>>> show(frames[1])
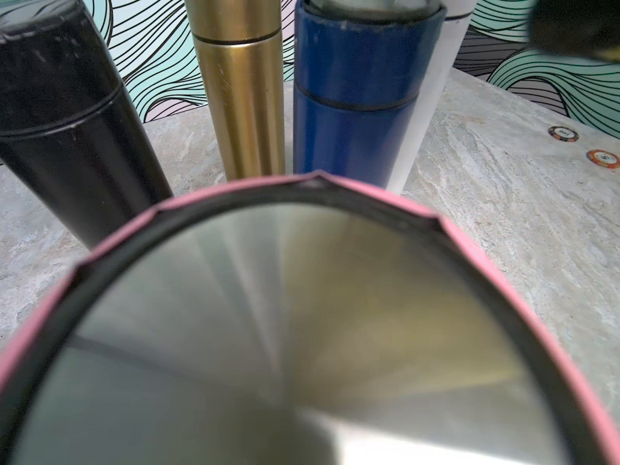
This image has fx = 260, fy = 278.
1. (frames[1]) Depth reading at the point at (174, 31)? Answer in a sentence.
It's about 17.5in away.
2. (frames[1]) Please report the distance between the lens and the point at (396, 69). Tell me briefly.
Estimated at 4.3in.
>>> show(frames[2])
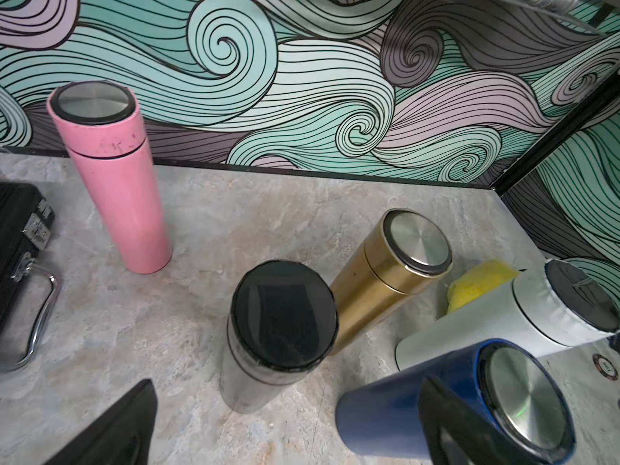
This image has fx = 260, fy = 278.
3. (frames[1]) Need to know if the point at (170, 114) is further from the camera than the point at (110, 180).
Yes
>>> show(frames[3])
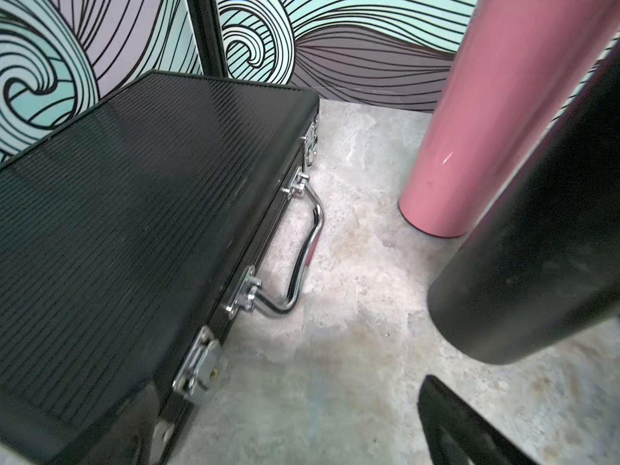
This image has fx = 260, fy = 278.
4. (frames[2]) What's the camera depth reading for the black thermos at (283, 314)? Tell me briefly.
Estimated at 5.7in.
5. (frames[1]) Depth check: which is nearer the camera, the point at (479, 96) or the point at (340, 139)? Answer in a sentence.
It's the point at (340, 139).
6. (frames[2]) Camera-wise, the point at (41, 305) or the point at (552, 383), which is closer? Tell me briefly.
The point at (552, 383).
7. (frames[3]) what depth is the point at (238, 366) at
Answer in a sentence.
It's roughly 6.5in from the lens.
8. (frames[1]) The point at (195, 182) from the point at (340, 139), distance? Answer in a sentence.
That's roughly 11.8in.
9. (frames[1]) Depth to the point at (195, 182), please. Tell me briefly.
About 14.5in.
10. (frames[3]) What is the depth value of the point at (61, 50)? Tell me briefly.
Around 8.6in.
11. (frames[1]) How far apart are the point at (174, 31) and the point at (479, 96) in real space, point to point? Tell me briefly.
Roughly 23.1in in a straight line.
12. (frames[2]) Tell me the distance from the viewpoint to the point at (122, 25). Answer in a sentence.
I'd say 13.5in.
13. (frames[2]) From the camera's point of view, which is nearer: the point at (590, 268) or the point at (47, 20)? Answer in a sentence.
The nearer one is the point at (47, 20).
